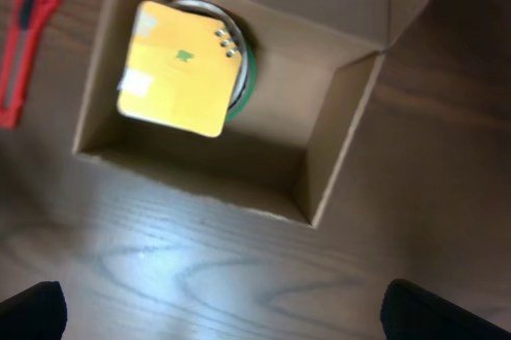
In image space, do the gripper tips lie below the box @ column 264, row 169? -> Yes.
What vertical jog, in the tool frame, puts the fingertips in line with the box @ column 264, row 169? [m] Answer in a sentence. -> Move 0.058 metres down.
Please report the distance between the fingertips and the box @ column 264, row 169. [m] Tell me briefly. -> Around 0.257 metres, I'd say.
